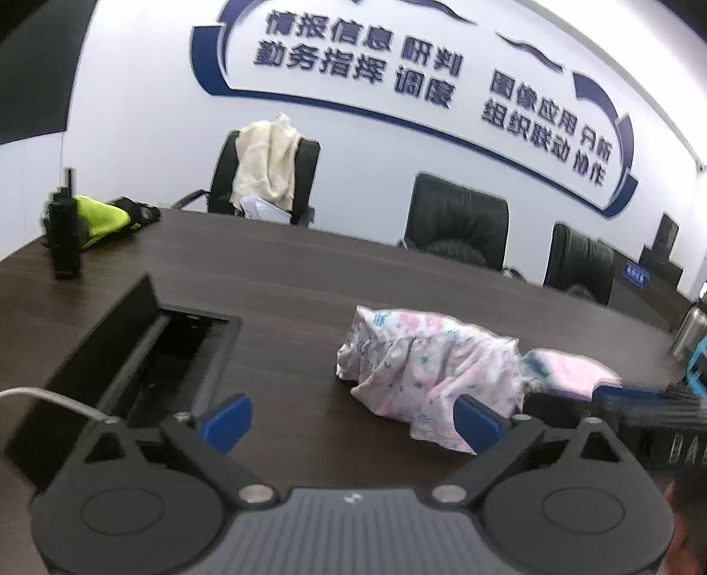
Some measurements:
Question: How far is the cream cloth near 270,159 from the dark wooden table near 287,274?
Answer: 98.6 cm.

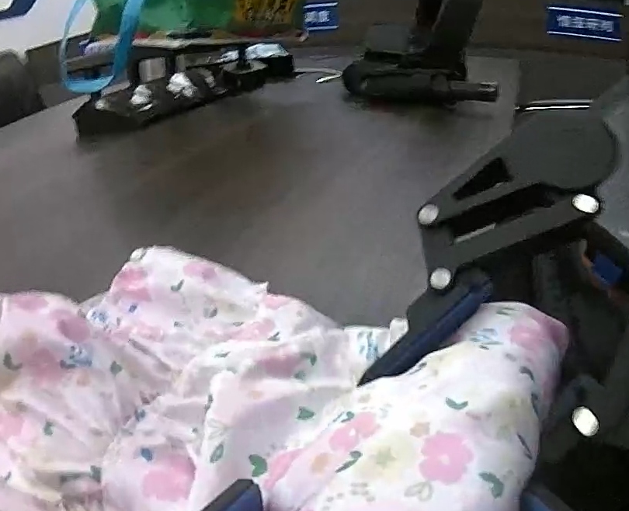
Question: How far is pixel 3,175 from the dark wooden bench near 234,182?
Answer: 40.5 cm.

